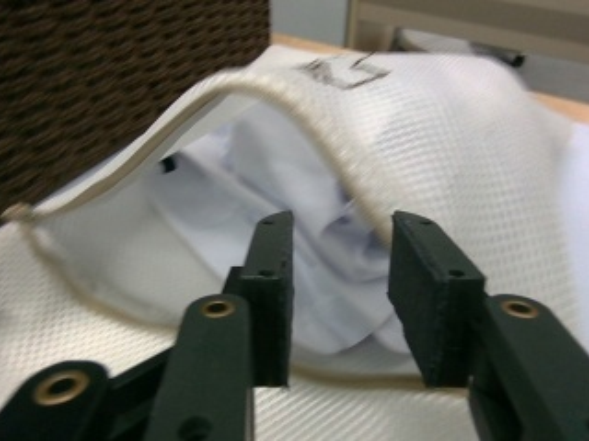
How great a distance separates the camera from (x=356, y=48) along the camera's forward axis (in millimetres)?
1408

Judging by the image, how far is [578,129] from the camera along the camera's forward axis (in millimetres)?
351

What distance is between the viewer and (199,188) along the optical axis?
240mm

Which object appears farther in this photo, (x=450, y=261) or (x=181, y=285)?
(x=181, y=285)

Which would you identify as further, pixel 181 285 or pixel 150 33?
pixel 150 33

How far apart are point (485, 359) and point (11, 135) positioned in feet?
0.91

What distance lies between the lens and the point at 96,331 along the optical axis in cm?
20.1

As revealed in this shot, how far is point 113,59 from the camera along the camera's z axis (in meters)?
0.28

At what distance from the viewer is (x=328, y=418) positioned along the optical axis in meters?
0.17

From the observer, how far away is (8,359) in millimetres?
190

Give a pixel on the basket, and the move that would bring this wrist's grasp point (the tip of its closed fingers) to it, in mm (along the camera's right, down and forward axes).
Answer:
[85,83], offset (-153, -99, 160)

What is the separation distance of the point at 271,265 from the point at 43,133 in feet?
0.81

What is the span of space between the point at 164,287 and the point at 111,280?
0.03 m

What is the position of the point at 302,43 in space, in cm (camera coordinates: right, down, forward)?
(1.0, -21.7, 48.6)

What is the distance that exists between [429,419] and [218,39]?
34.8 cm

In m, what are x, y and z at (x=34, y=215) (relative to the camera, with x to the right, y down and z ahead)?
(-0.129, -0.002, 0.202)

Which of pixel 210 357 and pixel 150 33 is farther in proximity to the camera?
pixel 150 33

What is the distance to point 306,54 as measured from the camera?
0.45m
